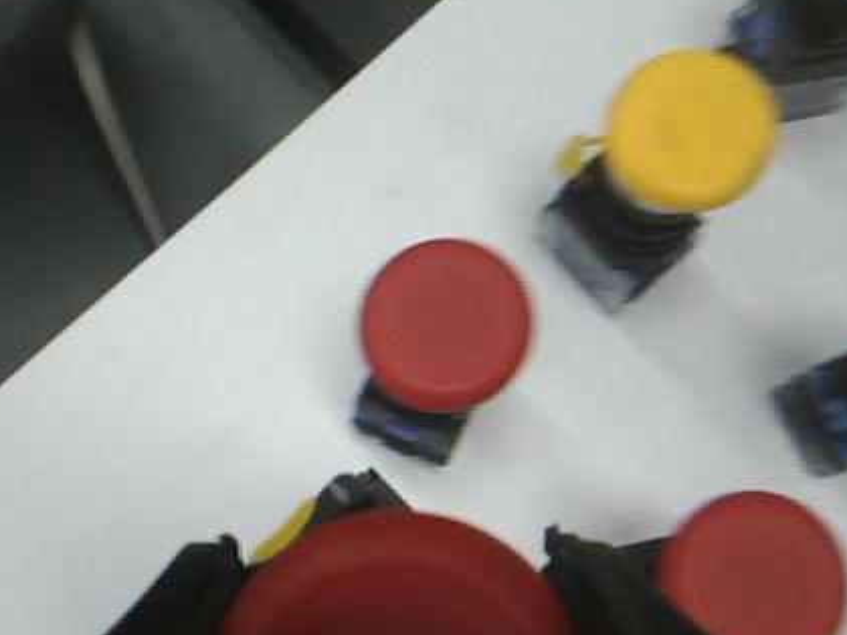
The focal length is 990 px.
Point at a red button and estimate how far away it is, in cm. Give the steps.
Position in the image: (447, 320)
Opposite edges: (446, 239), (446, 411)
Span in the image = 411 - 239 = 172 px
True span ~ 3.7 cm
Distance = focal length * true span / span in the image = 990 * 3.7 / 172 = 21.3 cm
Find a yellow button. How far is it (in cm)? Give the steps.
Position in the image: (694, 118)
Opposite edges: (609, 131), (777, 131)
Span in the image = 777 - 609 = 168 px
True span ~ 3.7 cm
Distance = focal length * true span / span in the image = 990 * 3.7 / 168 = 21.8 cm
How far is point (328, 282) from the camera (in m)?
0.290
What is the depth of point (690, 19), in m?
0.312
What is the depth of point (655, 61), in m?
0.225
